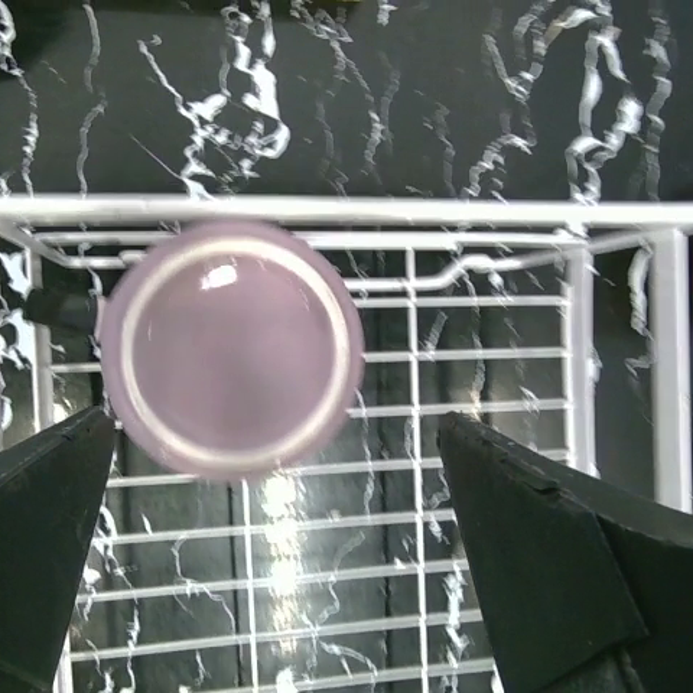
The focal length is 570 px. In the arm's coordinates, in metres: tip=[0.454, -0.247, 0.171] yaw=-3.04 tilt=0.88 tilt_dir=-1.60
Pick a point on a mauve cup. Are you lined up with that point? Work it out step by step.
Mauve cup: pixel (231, 340)
Spot straight below the gripper: (267, 413)
Offset right in the picture ≈ -0.012 m
Offset up in the picture ≈ 0.023 m
Picture right, in the arm's axes = (cos(yaw), sin(yaw)) = (cos(-3.04), sin(-3.04)) = (-0.995, -0.101)
Picture up, in the arm's axes = (-sin(yaw), cos(yaw)) = (0.101, -0.995)
Move = offset right · picture right + offset up · picture up = -0.012 · (-0.995, -0.101) + 0.023 · (0.101, -0.995) = (0.014, -0.022) m
Goal = tip + move = (0.454, -0.247) + (0.014, -0.022) = (0.468, -0.269) m
Distance to move = √(0.014² + (-0.022)²) = 0.026 m
Lined up (within 0.02 m)? 0.026 ≥ 0.02, so no
